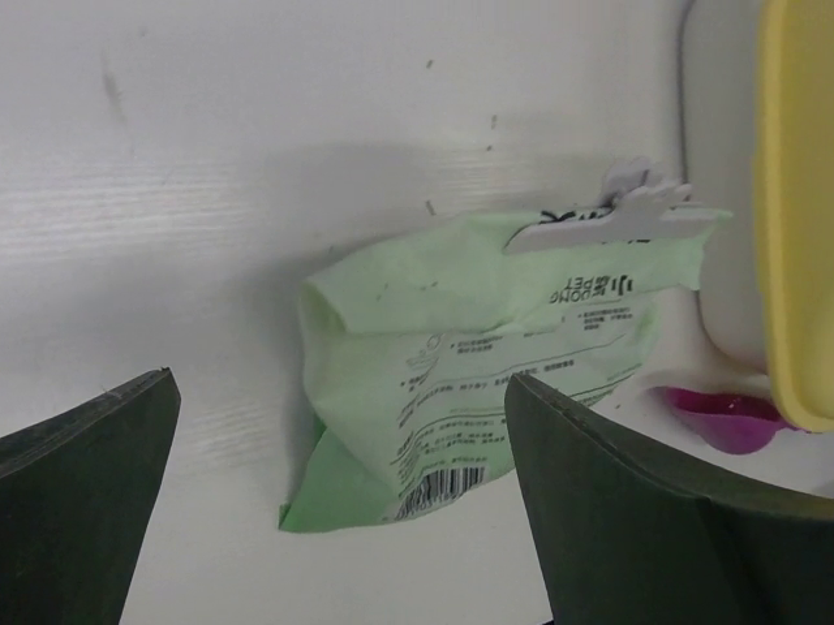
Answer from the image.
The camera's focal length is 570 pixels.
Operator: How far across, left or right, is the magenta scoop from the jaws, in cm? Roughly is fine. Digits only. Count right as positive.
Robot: 29
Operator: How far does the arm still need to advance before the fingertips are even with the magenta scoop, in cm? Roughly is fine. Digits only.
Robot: 13
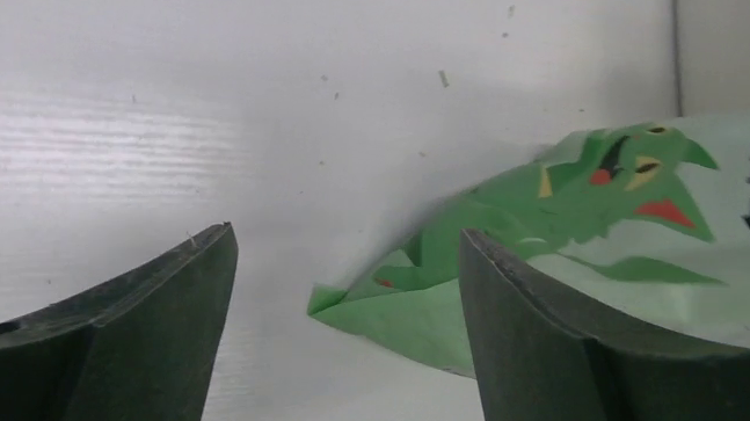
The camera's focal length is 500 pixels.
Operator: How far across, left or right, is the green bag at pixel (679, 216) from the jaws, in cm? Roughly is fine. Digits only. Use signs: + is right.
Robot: 15
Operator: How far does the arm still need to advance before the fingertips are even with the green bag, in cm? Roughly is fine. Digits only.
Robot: 5
